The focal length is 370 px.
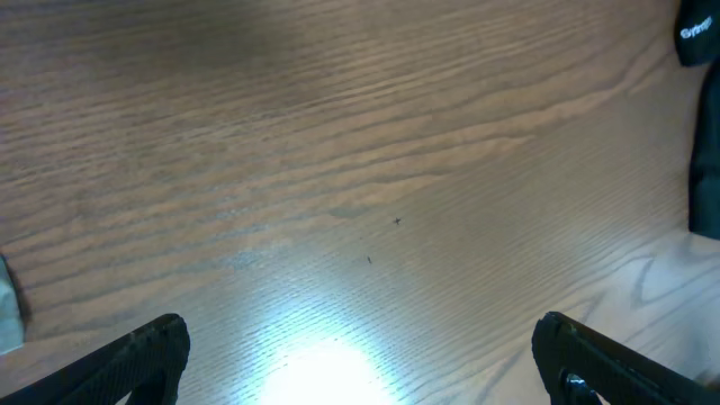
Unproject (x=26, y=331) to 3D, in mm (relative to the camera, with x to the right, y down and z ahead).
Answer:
(-200, 76, 215)

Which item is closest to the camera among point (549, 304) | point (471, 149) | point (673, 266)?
point (471, 149)

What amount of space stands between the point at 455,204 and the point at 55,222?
11.14 inches

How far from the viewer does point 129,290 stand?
23.3 cm

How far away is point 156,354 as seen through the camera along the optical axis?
0.267ft

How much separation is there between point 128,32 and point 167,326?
0.226 metres

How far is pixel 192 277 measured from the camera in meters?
0.246

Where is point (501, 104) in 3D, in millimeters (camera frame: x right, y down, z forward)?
(126, -90, 331)

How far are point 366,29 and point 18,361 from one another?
1.038 ft

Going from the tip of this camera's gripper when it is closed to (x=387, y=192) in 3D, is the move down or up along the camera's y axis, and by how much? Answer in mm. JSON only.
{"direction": "up", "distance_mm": 42}

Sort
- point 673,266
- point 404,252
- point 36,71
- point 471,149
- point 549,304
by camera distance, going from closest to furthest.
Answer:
point 36,71 → point 404,252 → point 471,149 → point 549,304 → point 673,266

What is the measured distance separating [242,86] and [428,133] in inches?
5.89

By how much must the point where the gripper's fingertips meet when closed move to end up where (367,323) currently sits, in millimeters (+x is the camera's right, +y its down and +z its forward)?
(4, 62, 194)

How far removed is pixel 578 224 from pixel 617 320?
0.389 feet

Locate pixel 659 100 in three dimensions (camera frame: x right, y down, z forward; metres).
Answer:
(0.333, -0.115, 0.406)

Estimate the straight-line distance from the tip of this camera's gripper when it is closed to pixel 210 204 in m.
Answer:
0.188

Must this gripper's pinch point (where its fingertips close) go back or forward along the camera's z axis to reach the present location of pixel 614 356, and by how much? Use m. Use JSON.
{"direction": "back", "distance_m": 0.027}

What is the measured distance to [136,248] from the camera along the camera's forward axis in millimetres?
234

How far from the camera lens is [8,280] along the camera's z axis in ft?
0.678

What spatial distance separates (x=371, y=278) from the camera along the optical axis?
0.952 ft

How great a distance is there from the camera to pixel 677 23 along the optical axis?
40.9 cm

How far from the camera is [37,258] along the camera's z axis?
0.709 ft

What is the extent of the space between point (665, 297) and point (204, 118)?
1.674 ft

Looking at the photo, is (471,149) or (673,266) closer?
(471,149)

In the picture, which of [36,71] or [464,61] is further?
[464,61]

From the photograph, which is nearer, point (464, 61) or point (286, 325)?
point (286, 325)

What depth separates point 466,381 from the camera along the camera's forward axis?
0.322 meters
